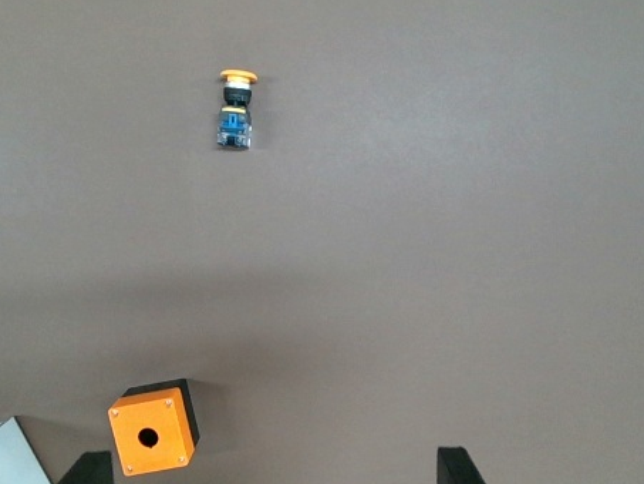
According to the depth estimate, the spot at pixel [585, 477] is 650 mm from the camera.
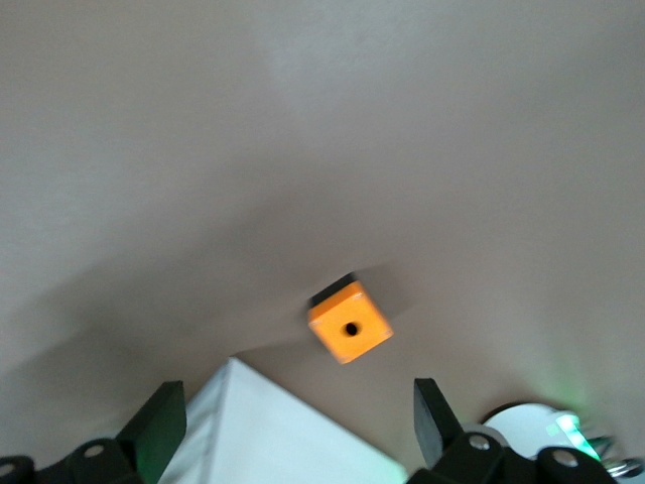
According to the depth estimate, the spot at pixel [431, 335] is 575 mm from the camera.
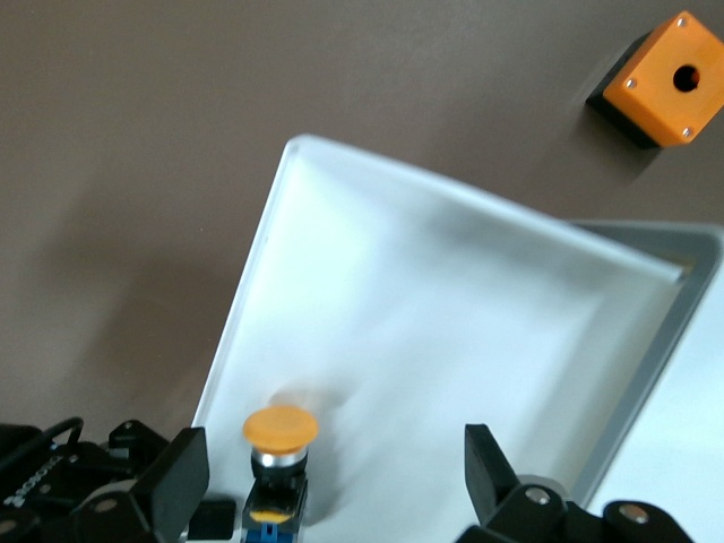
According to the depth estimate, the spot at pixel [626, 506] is 97 mm from the camera.
